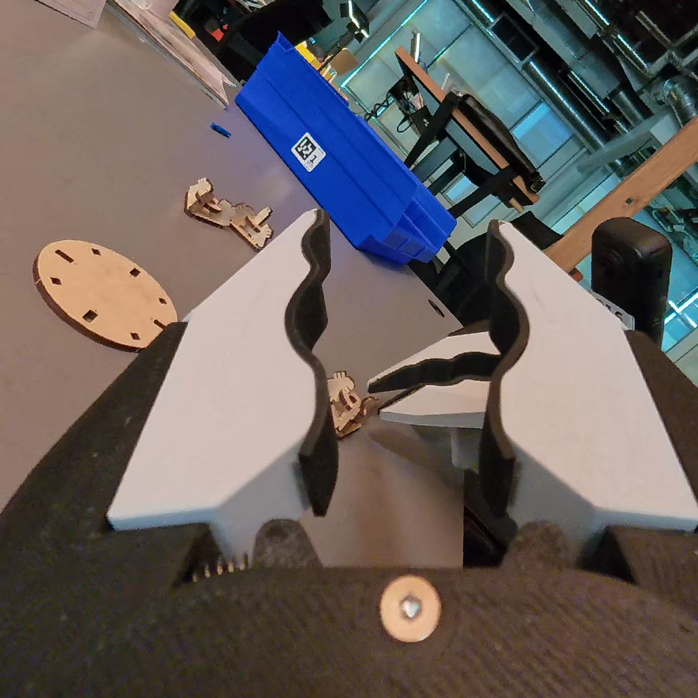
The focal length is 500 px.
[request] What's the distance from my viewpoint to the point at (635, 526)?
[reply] The range from the camera to the point at (635, 526) is 2.4 inches.
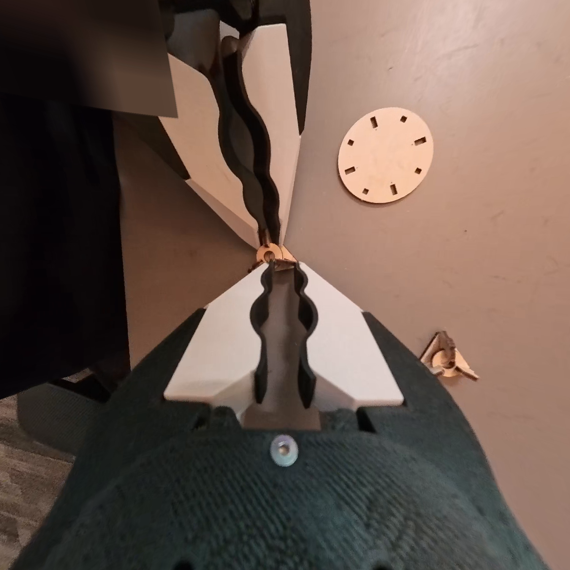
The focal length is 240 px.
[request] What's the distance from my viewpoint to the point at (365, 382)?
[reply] The range from the camera to the point at (365, 382) is 2.7 inches.
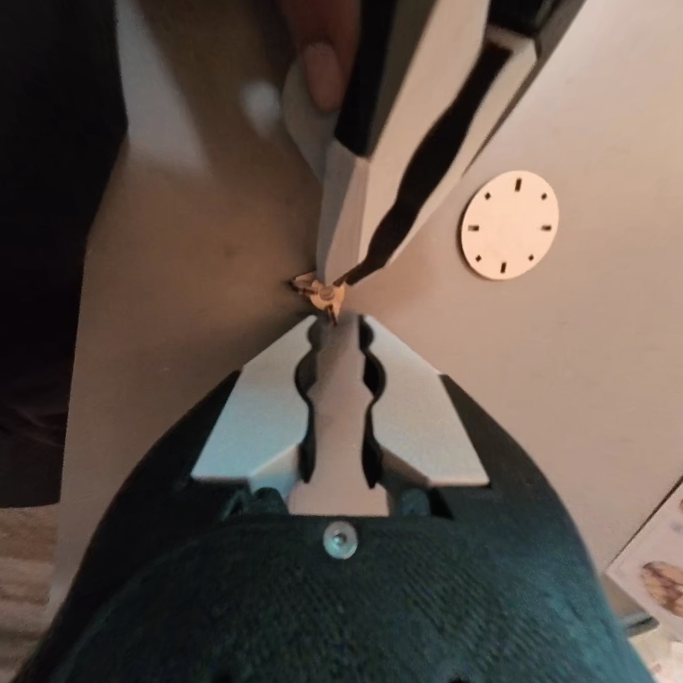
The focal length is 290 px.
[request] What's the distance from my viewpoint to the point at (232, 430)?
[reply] The range from the camera to the point at (232, 430) is 2.9 inches.
